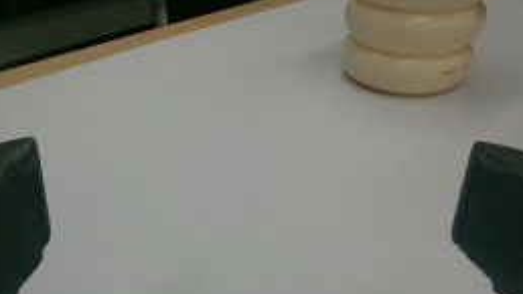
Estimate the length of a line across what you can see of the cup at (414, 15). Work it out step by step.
True size: about 9.6 cm
Opposite edges: (347, 9), (482, 22)
Size in the image = sqrt((482 - 347)^2 + (22 - 9)^2) = 136 px
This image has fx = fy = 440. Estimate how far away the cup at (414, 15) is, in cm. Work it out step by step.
Distance = focal length * true size / size in the image = 440 * 9.6 / 136 = 31.1 cm
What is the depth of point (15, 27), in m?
1.67
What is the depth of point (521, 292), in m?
0.08
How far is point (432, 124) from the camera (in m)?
0.31
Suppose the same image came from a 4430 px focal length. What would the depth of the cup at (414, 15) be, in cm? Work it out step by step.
Distance = focal length * true size / size in the image = 4430 * 9.6 / 136 = 312.7 cm
